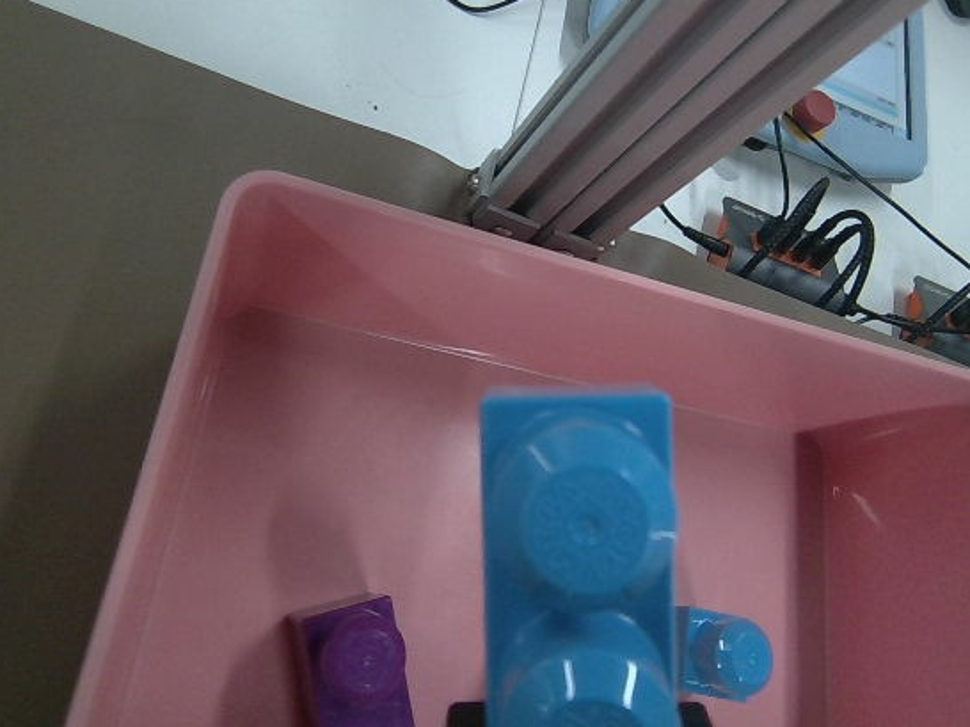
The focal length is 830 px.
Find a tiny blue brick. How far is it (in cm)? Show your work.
Location: (580, 505)
Edge pixels: (484, 560), (673, 558)
Span in pixels = sqrt((673 - 484)**2 + (560 - 558)**2) = 189 px
Real span ~ 3.2 cm
Depth = focal length * real span / span in pixels = 830 * 3.2 / 189 = 14.1 cm
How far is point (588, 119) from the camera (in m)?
0.305
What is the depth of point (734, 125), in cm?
29.1
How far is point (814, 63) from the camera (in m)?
0.255
